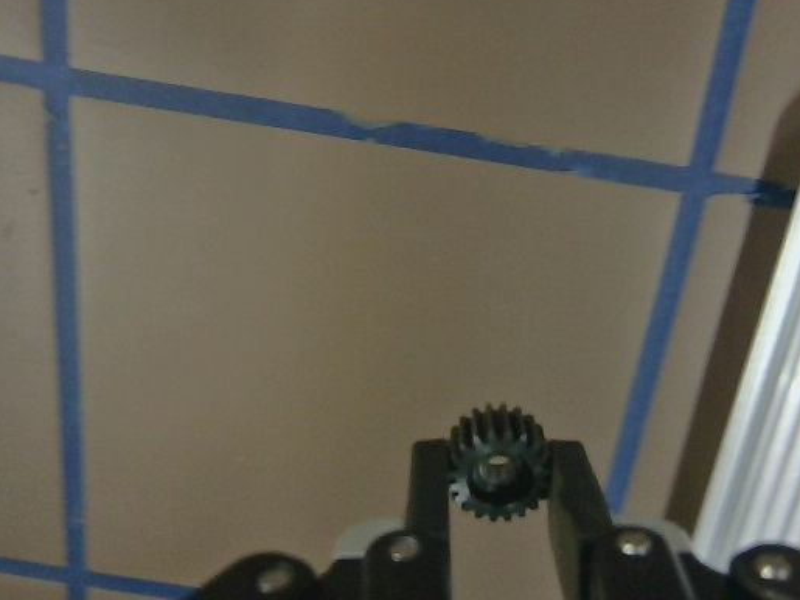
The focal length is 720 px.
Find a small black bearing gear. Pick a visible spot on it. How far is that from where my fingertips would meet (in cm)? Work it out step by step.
Where the fingertips would meet: pixel (497, 487), depth ≈ 16.0 cm
Small black bearing gear: pixel (500, 474), depth ≈ 14.7 cm
Forward = object depth - fingertip depth = 14.7 - 16.0 = -1.3 cm
Right of the fingertips ≈ 0.0 cm
Down from the fingertips ≈ -0.7 cm
Distance = √(forward² + right² + down²) = √((-1.3)² + 0.0² + (-0.7)²) = 1.5 cm
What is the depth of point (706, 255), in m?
0.277
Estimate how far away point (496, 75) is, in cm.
25.7
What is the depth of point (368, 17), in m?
0.252
